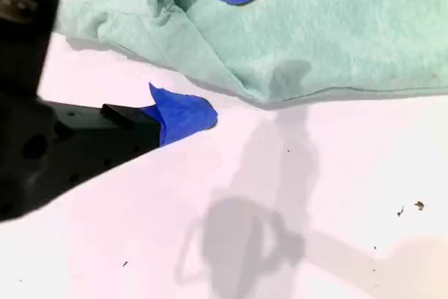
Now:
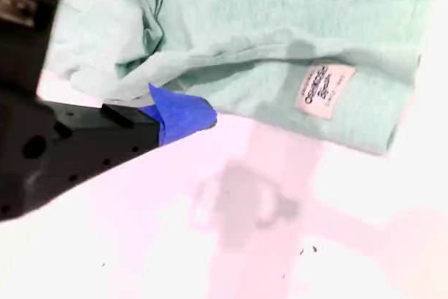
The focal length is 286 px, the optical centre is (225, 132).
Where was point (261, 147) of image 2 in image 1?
[345, 105]
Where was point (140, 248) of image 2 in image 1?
[157, 264]
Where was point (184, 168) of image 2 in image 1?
[230, 149]
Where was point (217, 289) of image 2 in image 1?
out of view
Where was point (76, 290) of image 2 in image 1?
out of view
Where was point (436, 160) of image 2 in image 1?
out of view
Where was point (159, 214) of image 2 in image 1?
[189, 214]
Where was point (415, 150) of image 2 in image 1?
out of view
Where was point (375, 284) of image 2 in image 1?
out of view
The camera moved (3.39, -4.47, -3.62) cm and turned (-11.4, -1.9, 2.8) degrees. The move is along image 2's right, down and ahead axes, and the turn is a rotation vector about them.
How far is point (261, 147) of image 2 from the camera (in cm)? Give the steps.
Match in image 1: (345, 105)
Lens distortion: small
Without the rotation = (345, 105) rotated by (11.4, 1.9, -2.8) degrees = (359, 38)
Parallax in y = 38 - 147 = -109 px
Pixels from centre = 38 - 132 = -94 px
Depth = (focal length * move down - pixels from centre * move ahead) / parallax = (286 * (-4.47) - (-94) * (-3.62)) / (-109) = (-1278.42 - 340.28) / (-109) = -1618.7 / (-109) = 14.9 cm
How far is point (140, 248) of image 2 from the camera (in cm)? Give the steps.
Match in image 1: (157, 264)
Lens distortion: small
Without the rotation = (157, 264) rotated by (11.4, 1.9, -2.8) degrees = (176, 202)
Parallax in y = 202 - 248 = -46 px
Pixels from centre = 202 - 132 = 70 px
Depth = (focal length * move down - pixels from centre * move ahead) / parallax = (286 * (-4.47) - 70 * (-3.62)) / (-46) = (-1278.42 - (-253.4)) / (-46) = -1025.02 / (-46) = 22.3 cm
